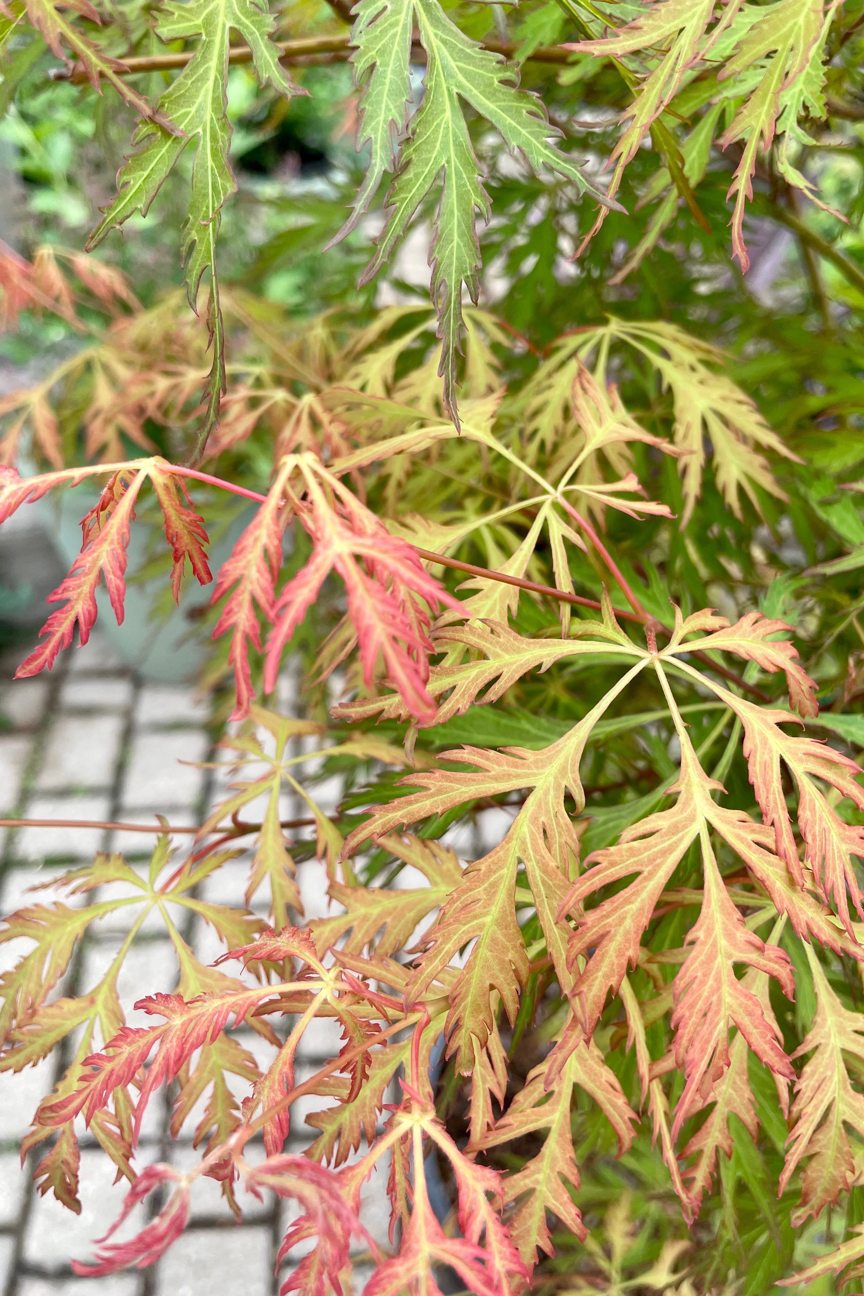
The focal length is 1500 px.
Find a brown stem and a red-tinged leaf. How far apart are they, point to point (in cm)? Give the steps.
Brown stem: pixel (289, 55), depth: about 40.2 cm
Red-tinged leaf: pixel (722, 997), depth: about 30.0 cm
Difference across the image: about 24.8 cm
Depth difference = 40.2 - 30.0 = 10.2 cm
Straight-line distance = sqrt(difference across the image^2 + depth difference^2) = sqrt(24.8^2 + 10.2^2) = 26.8 cm
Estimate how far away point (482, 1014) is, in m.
0.308
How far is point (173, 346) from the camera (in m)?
0.525
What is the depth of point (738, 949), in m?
0.305
